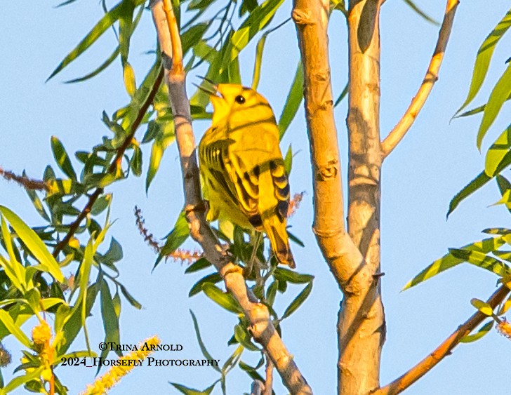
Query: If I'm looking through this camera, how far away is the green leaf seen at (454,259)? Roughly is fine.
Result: 77 cm.
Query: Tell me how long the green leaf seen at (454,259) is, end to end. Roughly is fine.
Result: 6 cm.
